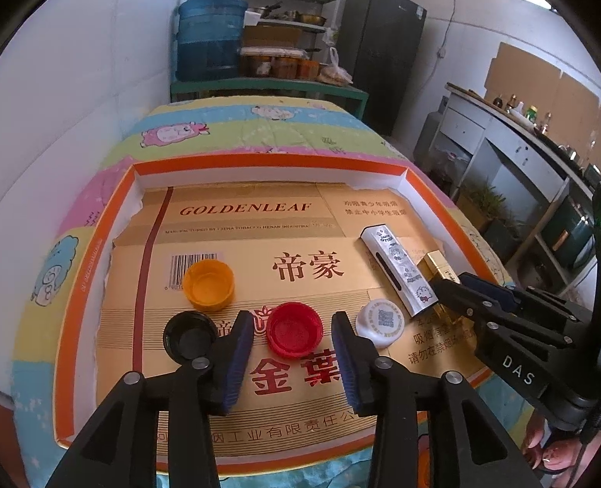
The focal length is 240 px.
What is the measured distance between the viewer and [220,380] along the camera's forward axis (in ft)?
0.226

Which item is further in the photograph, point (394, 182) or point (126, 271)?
point (394, 182)

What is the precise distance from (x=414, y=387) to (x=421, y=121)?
2.356 metres

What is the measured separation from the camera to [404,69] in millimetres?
1556

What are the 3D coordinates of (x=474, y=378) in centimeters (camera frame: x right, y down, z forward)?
(12.8, 9.5, 11.9)

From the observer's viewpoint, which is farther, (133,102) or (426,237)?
(133,102)

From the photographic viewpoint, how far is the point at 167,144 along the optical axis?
28.6cm

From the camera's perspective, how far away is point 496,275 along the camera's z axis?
20.6cm

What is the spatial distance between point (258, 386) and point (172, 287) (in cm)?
7.8

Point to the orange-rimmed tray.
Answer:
[86, 261]

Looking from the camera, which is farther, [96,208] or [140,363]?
[96,208]

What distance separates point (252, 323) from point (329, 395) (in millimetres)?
58

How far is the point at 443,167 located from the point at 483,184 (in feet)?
0.980

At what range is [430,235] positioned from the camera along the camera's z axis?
219 mm

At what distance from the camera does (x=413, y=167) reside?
1.179ft

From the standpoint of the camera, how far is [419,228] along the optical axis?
0.223m

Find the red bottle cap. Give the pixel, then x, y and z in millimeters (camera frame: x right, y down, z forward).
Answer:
[295, 329], at (-3, 47, 126)

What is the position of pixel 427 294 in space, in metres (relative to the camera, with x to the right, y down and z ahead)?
(0.092, 0.035, 0.152)

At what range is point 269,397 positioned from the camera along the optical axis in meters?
0.103
